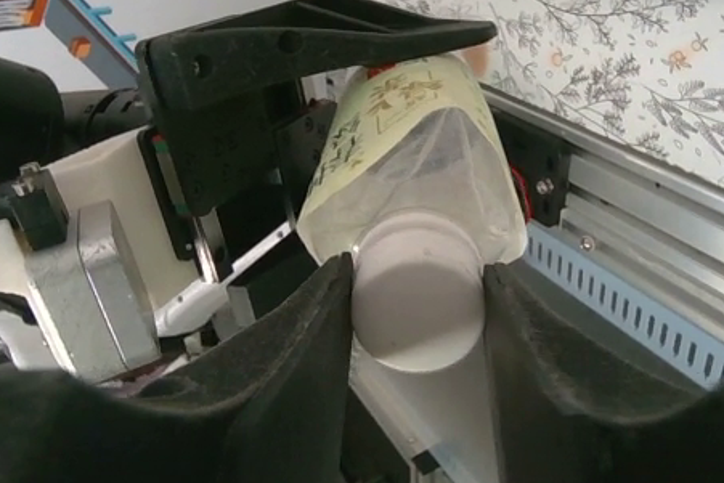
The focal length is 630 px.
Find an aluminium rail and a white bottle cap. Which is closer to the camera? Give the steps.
Aluminium rail: at (711, 241), depth ≈ 36.3 cm
White bottle cap: at (419, 297), depth ≈ 13.4 cm
Comparison: 13.4 < 36.3
Closer: white bottle cap
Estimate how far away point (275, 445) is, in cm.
7.3
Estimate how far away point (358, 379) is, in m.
0.99
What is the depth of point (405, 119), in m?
0.18
